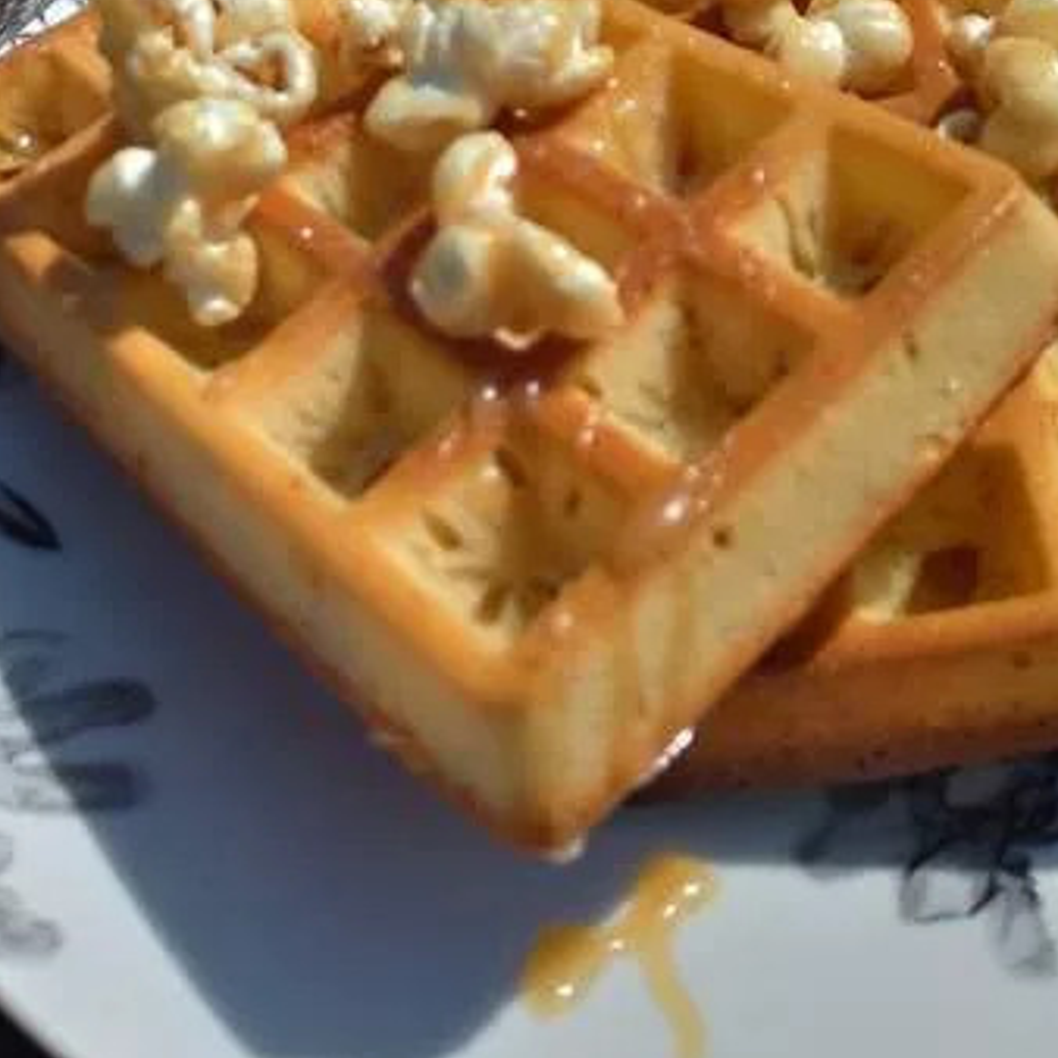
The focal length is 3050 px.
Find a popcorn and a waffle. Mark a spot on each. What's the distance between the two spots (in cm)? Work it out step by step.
Popcorn: pixel (486, 67), depth: about 35.1 cm
Waffle: pixel (499, 458), depth: about 32.8 cm
Difference in the image plane: about 4.3 cm
Depth difference = 35.1 - 32.8 = 2.3 cm
Total distance = sqrt(difference in the image plane^2 + depth difference^2) = sqrt(4.3^2 + 2.3^2) = 4.9 cm
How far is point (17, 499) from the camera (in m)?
0.354
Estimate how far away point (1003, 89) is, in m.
0.364
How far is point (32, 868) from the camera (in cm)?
31.2
